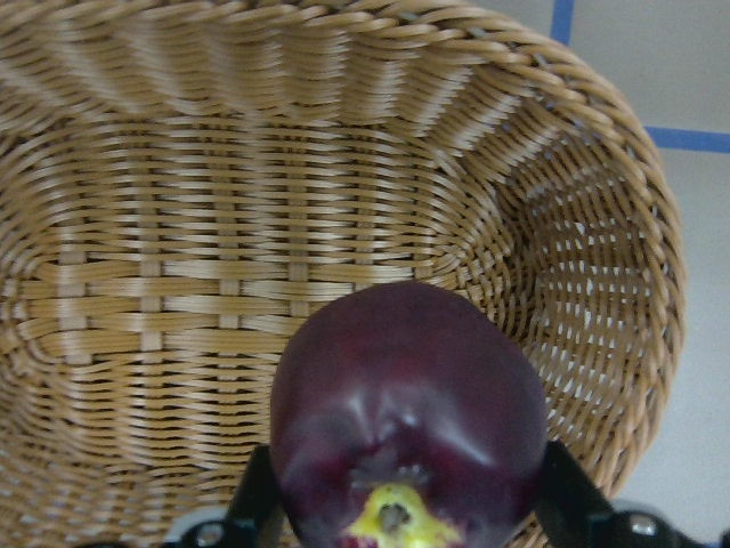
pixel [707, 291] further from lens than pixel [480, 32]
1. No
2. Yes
2
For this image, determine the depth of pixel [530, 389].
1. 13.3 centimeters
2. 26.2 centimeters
1
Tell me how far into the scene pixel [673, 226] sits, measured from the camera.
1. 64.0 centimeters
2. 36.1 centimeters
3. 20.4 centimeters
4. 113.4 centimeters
3
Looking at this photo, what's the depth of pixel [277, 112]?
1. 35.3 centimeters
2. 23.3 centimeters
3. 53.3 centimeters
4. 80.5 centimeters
2
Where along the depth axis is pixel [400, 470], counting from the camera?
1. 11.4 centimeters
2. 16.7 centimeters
1
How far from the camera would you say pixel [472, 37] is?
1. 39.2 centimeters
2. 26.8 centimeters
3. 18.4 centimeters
3
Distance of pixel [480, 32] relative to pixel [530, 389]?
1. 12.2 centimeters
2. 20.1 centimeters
1
